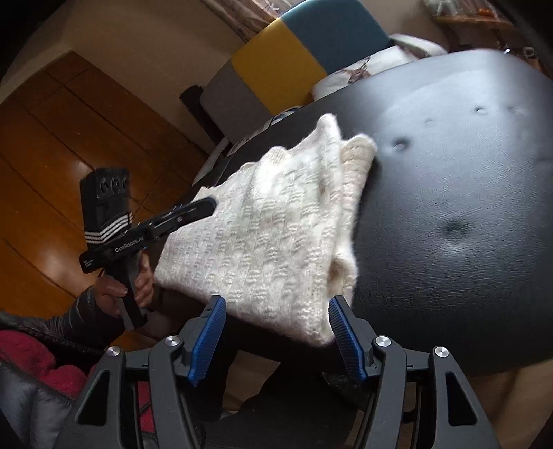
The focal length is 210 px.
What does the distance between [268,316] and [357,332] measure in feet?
0.29

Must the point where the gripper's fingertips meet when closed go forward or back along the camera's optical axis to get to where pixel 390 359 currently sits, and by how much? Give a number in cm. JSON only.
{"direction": "back", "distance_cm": 6.9}

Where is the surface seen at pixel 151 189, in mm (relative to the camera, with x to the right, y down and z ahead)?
(-837, -346, 1242)

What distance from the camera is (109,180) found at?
182 mm

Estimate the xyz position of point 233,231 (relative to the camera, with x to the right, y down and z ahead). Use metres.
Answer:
(-0.047, -0.011, 0.240)

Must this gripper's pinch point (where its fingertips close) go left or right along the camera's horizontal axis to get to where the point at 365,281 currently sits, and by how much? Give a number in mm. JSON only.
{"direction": "right", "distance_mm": 67}

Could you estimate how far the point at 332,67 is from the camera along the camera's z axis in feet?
2.24

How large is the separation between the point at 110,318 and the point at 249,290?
22.6 centimetres

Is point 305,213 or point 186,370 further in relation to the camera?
point 305,213

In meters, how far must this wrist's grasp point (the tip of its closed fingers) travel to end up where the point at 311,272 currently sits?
0.03

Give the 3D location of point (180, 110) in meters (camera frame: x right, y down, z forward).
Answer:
(-0.696, -0.960, 1.243)

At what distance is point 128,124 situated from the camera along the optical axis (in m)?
1.09

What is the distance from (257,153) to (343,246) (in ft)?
1.34

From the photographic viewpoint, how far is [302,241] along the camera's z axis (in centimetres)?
16.7

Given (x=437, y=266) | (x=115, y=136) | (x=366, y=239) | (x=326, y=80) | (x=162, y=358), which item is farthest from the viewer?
(x=115, y=136)

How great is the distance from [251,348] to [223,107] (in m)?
1.24

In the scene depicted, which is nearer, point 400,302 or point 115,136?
point 400,302

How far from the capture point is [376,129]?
23.0cm

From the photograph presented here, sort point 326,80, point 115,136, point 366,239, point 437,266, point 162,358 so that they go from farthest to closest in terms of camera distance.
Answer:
1. point 115,136
2. point 326,80
3. point 366,239
4. point 437,266
5. point 162,358

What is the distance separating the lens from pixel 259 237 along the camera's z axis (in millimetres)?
208

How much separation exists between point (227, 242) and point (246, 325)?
94 mm

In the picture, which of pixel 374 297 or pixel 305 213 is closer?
pixel 374 297

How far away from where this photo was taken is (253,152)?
20.33 inches

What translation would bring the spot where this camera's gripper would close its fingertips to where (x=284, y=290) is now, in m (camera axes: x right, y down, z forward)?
(0.006, 0.000, 0.025)

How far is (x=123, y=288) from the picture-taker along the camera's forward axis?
192 millimetres

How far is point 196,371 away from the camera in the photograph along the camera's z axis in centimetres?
6.4

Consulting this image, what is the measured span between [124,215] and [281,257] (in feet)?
0.65
